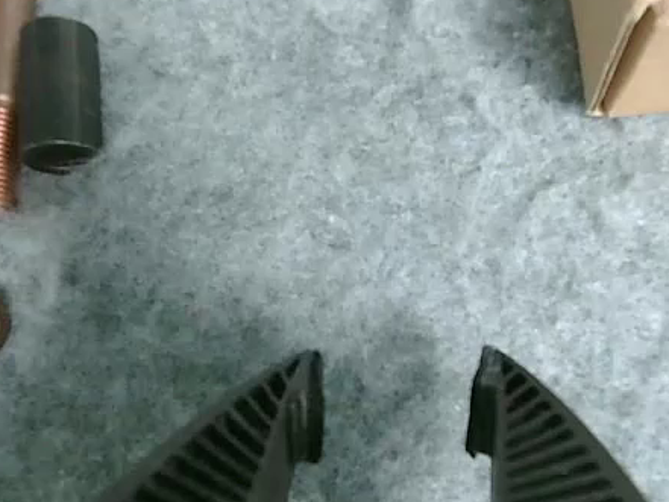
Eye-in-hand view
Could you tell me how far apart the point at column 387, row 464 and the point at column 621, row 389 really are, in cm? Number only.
5.1
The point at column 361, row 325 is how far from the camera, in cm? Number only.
14.9
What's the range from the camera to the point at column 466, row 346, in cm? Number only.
14.5
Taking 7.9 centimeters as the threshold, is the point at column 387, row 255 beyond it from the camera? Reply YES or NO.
YES
